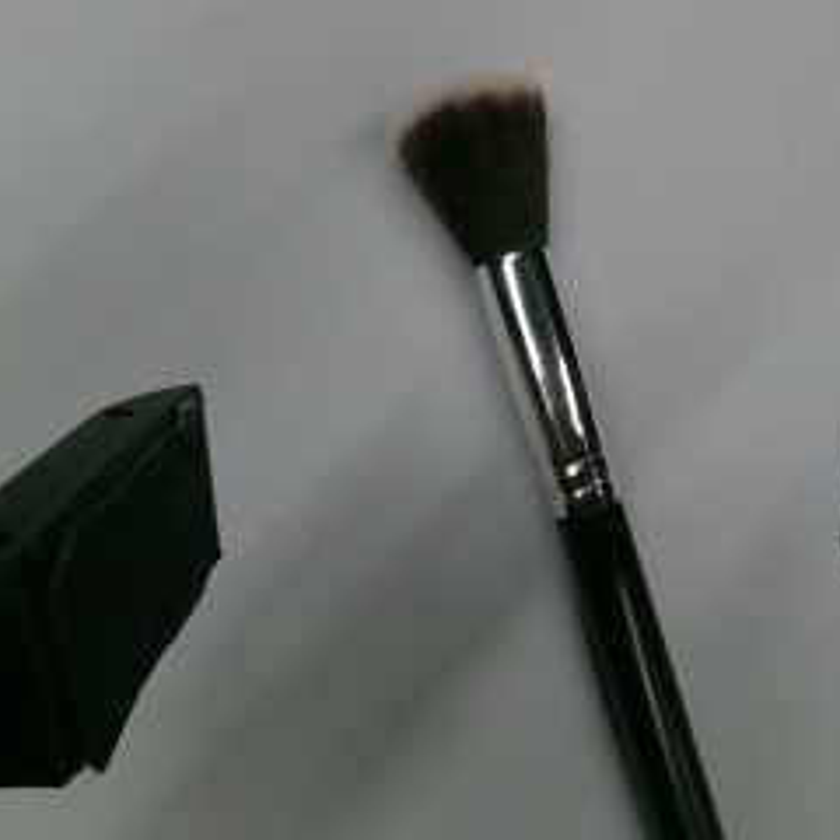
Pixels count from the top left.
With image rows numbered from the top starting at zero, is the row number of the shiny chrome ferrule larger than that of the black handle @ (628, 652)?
No.

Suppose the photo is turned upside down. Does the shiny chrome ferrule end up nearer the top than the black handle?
No.

